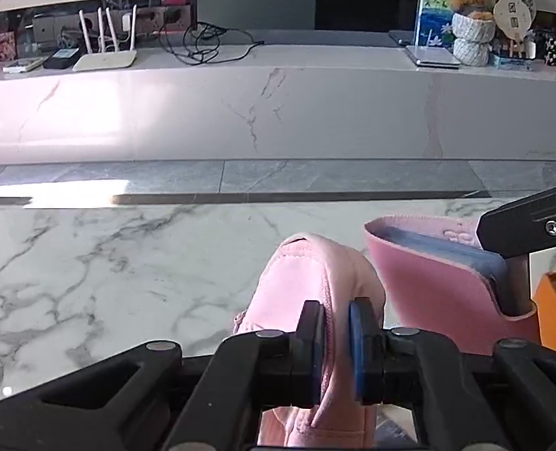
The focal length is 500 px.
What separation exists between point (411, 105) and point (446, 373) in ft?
4.833

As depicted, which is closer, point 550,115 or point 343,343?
point 343,343

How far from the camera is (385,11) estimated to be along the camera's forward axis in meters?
1.579

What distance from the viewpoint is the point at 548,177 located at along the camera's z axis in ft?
4.797

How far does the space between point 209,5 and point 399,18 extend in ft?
2.164

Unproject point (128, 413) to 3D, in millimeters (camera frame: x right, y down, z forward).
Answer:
(-24, 30, 72)

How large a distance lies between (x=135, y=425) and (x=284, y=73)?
1407 millimetres

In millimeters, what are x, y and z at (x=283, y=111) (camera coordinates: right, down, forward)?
(12, -340, 1465)

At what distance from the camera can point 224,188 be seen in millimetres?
1420

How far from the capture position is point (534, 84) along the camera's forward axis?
1.400 meters

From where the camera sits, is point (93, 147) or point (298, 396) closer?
point (298, 396)

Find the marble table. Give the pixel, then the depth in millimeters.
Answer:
(104, 267), 506 millimeters

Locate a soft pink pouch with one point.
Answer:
(311, 281)

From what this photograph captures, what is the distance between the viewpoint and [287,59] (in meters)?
1.454

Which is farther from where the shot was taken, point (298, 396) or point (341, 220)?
point (341, 220)

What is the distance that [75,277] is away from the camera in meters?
0.492

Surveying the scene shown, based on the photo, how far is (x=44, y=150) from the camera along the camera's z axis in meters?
1.523

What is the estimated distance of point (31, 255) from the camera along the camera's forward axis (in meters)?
0.519

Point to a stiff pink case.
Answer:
[425,274]

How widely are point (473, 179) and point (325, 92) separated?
0.529 m
